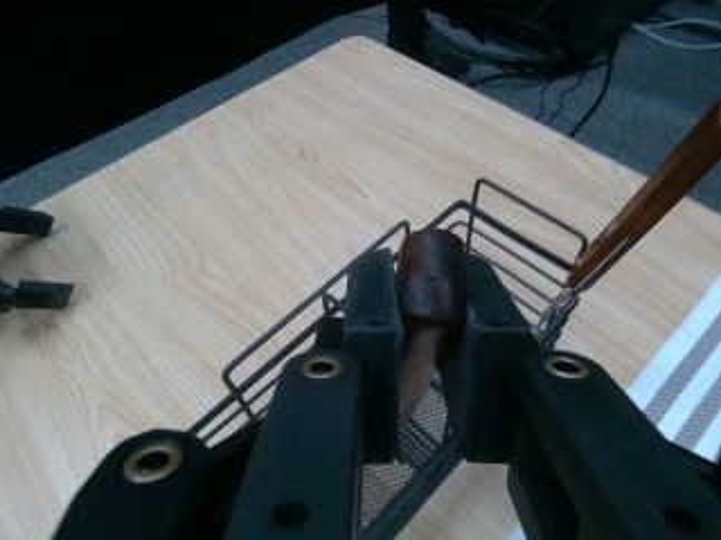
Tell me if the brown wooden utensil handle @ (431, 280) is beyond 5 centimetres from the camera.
Yes.
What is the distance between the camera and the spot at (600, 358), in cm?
Around 34.3 centimetres.
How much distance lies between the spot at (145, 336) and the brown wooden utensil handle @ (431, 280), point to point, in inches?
Around 13.8 inches.
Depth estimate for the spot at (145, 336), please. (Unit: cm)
Around 38.4 centimetres.
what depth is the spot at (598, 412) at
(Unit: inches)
Around 2.4 inches.
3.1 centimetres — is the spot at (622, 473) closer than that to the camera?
No.
